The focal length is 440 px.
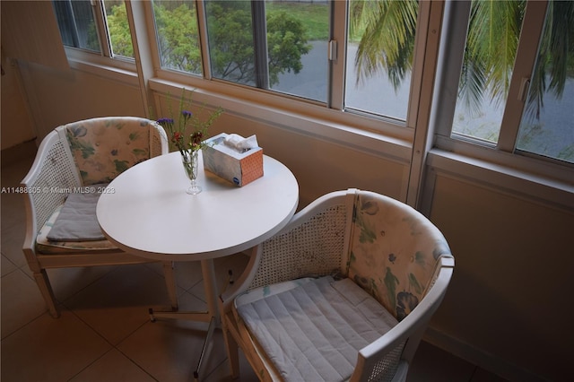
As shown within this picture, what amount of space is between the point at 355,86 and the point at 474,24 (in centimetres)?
52

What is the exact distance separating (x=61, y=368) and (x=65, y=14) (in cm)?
235

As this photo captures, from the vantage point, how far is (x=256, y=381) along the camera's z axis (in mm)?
1745

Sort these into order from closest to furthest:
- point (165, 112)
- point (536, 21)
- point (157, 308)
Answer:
point (536, 21), point (157, 308), point (165, 112)

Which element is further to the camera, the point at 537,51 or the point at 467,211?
the point at 467,211

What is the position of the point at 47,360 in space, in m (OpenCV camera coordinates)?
(-1.02, 0.72, 1.88)

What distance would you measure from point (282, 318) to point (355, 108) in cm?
92

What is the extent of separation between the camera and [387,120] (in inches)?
69.2

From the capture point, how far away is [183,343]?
1929 mm

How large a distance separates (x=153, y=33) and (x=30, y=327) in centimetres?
163

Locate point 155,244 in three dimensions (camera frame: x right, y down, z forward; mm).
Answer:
(-412, 167, 1388)

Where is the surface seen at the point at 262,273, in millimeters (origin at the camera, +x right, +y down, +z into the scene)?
(-86, 286, 1543)

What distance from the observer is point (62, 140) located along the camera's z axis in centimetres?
212

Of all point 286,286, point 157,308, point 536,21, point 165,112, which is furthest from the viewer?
point 165,112

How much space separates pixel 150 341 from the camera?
1950 mm

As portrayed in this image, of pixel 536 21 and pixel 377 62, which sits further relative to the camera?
pixel 377 62

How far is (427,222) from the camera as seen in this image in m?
1.32

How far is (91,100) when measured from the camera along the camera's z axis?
307cm

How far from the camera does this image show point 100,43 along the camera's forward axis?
292 cm

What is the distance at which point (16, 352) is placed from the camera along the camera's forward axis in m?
1.91

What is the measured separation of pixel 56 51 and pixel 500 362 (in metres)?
3.15

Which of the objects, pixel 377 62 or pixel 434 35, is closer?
pixel 434 35

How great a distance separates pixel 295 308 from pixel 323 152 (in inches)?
29.0
